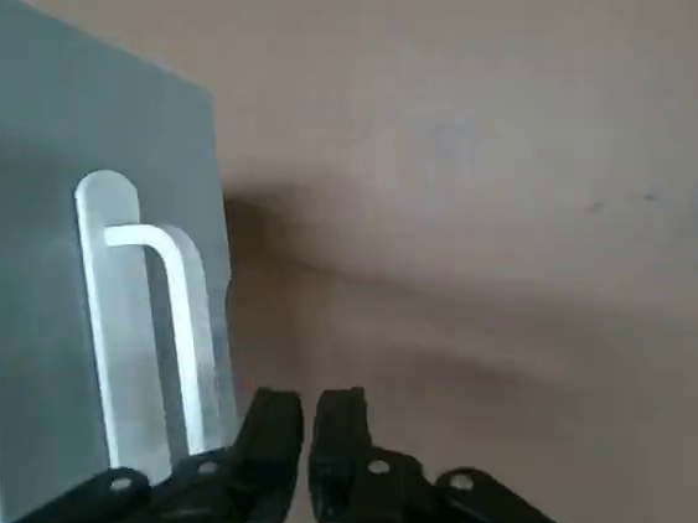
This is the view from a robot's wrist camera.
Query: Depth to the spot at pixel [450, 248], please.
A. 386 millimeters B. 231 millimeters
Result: A
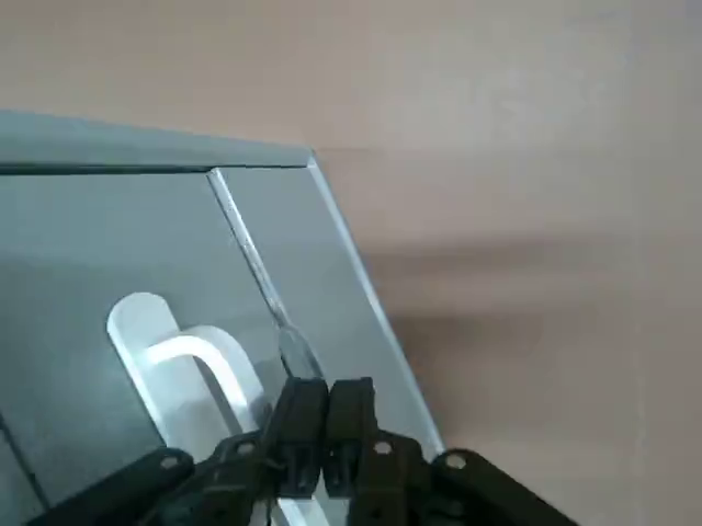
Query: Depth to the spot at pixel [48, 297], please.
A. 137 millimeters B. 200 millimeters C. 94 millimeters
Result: A
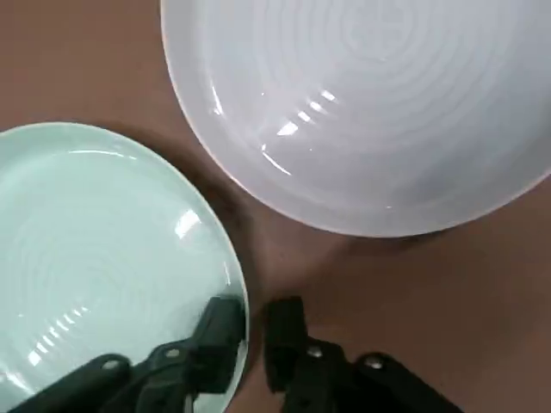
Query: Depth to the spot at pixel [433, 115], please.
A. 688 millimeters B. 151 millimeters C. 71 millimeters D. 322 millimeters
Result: B
